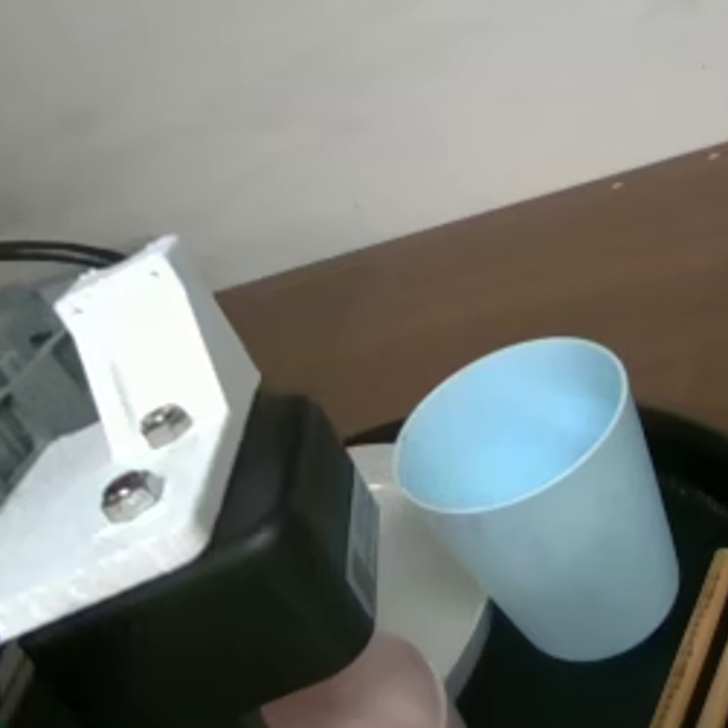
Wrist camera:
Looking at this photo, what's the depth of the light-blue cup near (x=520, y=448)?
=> 0.326 meters.
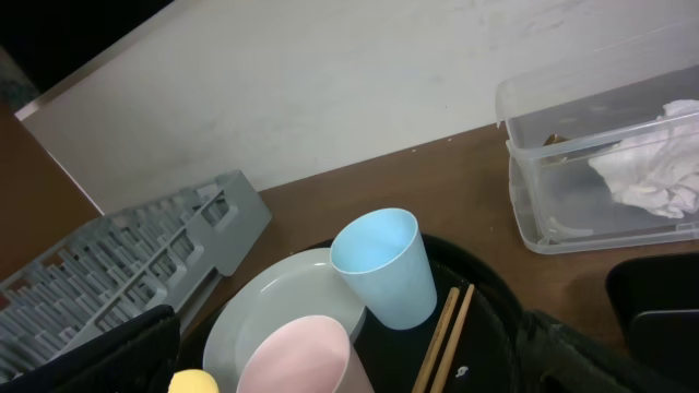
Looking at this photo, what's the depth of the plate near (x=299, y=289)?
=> 0.413 meters.
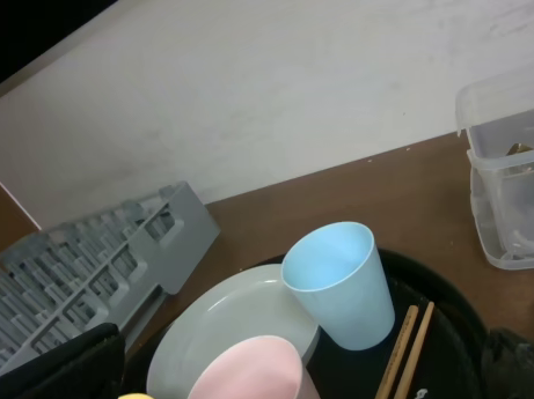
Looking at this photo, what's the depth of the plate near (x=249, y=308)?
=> 0.414 meters.
